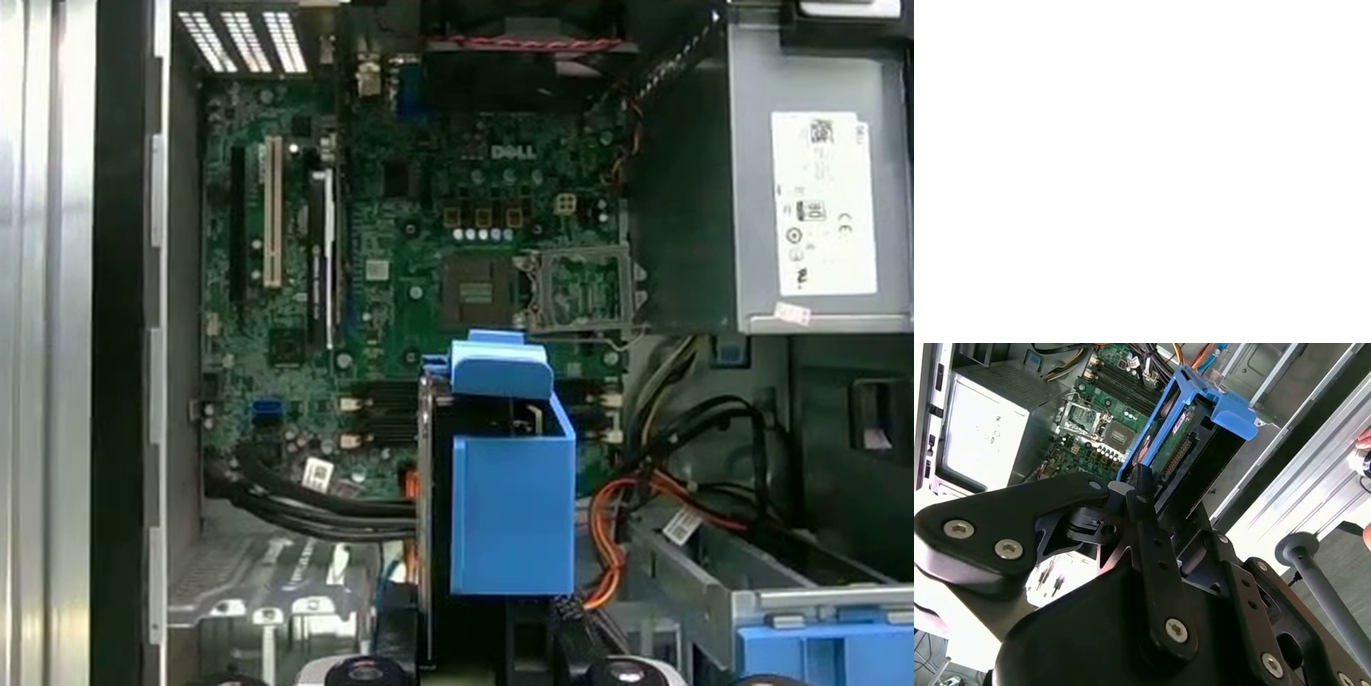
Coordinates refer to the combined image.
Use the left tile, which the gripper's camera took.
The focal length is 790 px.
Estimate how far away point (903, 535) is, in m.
0.360
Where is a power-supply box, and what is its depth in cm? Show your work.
Position in the image: (807, 218)
Edges: (772, 4), (776, 331)
Size in pixels = √((776 − 772)² + (331 − 4)²) = 327 px
Real size ≈ 14.0 cm
Distance from the camera = focal length × real size ÷ size in pixels = 790 × 14.0 ÷ 327 = 33.8 cm
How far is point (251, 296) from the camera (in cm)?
45.4
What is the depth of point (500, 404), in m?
0.133
